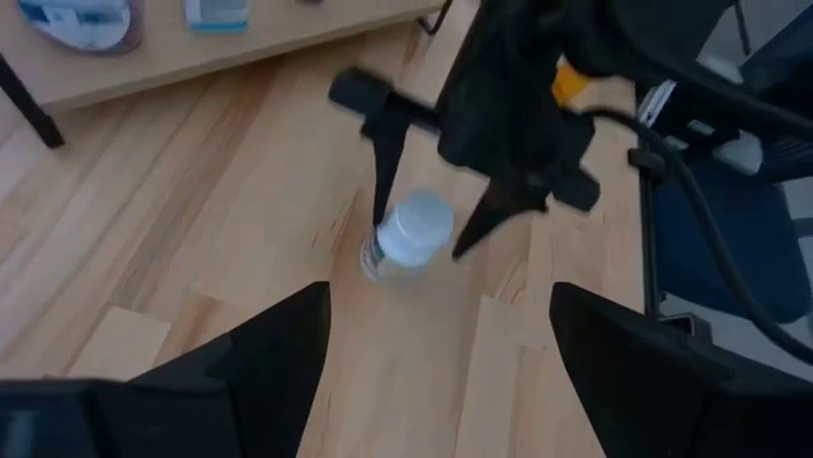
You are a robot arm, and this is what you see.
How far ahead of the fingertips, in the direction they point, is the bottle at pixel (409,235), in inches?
6.4 in along the approach axis.
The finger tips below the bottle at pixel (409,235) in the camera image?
Yes.
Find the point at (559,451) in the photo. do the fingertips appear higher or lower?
In the photo, the fingertips appear higher than the point at (559,451).
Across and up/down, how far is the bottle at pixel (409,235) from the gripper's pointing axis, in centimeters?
It's 1.1 cm to the left and 4.1 cm down.
